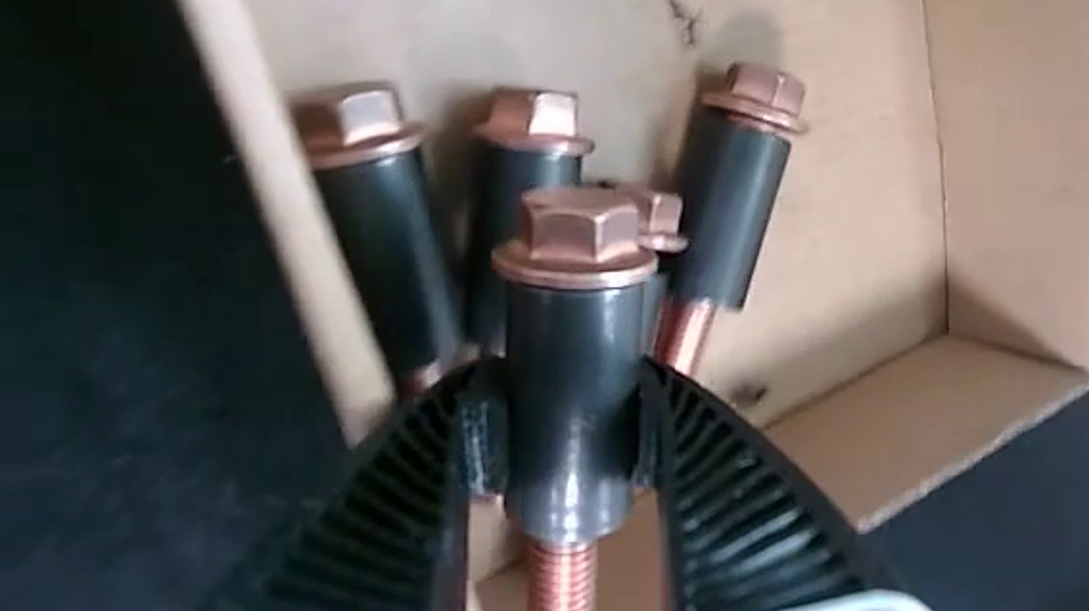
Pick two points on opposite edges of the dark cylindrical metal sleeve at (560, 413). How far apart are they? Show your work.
Physical size ≈ 1.8 cm
Edge pixels: (508, 412), (635, 415)
Apparent size = √((635 - 508)² + (415 - 412)²) = 127 px
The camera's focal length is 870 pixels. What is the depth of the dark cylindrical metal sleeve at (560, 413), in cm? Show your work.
Depth = focal length · physical size / apparent size = 870 · 1.8 / 127 = 12.3 cm
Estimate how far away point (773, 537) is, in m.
0.092
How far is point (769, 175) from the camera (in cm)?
17.4
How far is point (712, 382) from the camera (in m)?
0.206
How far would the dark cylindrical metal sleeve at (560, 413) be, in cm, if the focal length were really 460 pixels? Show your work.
Depth = focal length · physical size / apparent size = 460 · 1.8 / 127 = 6.5 cm
